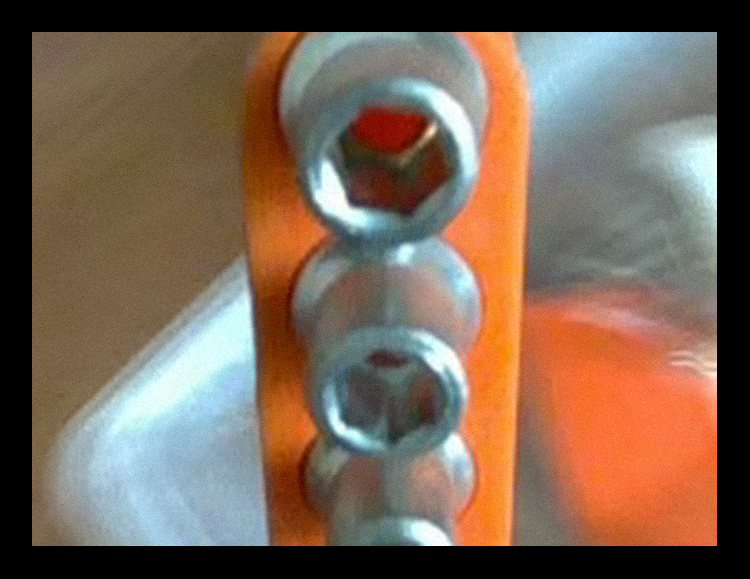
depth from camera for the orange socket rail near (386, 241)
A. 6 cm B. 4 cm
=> A
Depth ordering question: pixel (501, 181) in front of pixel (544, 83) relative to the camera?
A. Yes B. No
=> A
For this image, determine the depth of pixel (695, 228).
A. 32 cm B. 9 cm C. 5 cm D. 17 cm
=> A
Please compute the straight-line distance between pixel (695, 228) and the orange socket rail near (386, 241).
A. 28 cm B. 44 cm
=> A
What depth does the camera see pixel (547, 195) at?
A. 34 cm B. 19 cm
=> A
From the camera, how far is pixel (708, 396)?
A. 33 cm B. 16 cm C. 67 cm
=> A
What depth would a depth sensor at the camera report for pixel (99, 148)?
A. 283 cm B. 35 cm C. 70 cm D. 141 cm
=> B
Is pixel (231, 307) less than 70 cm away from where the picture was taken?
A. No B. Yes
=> B
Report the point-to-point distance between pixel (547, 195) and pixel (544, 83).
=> 4 cm
